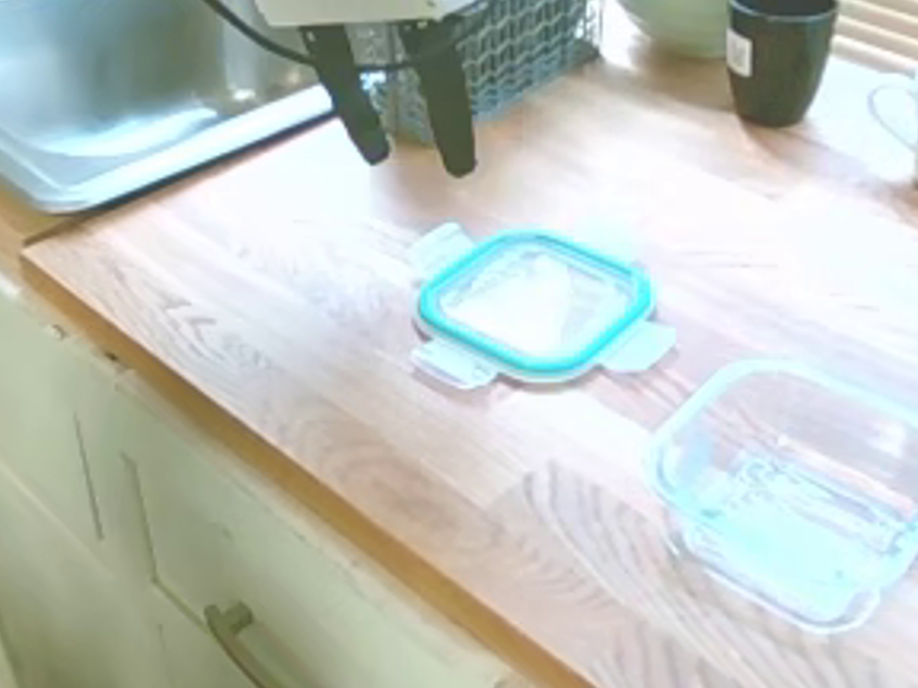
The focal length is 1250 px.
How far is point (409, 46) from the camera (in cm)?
70.7
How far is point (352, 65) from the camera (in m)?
0.788
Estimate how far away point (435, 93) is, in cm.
71.3
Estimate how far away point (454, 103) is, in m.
0.724
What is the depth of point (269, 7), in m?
0.800
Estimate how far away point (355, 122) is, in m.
0.794
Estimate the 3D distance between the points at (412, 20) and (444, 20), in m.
0.019
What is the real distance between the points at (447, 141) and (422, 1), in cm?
9.7
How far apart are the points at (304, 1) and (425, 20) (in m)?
0.105
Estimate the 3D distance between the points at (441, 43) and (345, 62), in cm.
10.1
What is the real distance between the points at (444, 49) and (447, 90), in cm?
2.4
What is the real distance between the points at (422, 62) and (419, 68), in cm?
0.7
